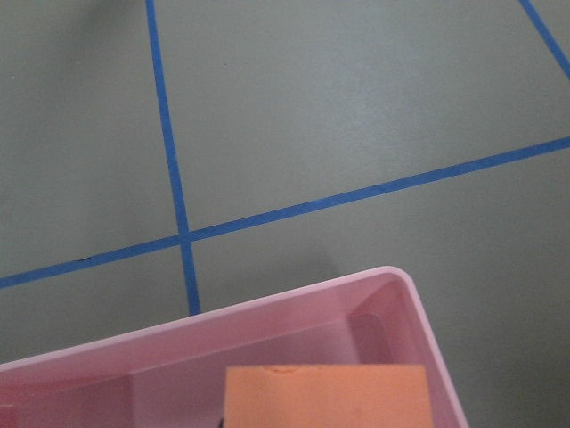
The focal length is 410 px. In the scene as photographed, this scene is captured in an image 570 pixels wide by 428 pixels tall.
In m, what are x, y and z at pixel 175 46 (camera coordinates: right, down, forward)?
(-0.124, -0.187, 0.465)

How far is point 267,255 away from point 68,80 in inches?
12.36

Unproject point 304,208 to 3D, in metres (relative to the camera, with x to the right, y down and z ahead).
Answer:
(0.017, -0.004, 0.375)

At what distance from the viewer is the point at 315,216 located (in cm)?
37.1

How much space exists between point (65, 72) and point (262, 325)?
38.1cm

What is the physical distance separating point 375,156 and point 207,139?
166mm

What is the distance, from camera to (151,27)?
48.0 cm

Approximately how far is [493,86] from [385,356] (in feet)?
0.915

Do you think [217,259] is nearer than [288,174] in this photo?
Yes

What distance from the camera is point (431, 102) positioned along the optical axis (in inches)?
15.79

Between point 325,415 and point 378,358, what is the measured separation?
0.211 m

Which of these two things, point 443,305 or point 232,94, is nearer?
point 443,305

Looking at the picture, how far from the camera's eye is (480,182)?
36.5 cm

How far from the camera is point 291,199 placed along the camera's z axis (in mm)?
379

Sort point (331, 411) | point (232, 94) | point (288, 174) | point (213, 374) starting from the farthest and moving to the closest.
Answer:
point (232, 94), point (288, 174), point (213, 374), point (331, 411)

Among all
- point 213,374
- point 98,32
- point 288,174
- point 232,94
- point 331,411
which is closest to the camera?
point 331,411

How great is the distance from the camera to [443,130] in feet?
1.273

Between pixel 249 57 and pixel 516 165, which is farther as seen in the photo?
pixel 249 57

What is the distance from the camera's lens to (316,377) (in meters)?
0.125

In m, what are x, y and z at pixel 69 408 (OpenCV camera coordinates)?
(-0.173, 0.157, 0.328)

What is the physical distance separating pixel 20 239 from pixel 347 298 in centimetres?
32.2

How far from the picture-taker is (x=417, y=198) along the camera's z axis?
1.200ft

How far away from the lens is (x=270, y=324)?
29.1cm
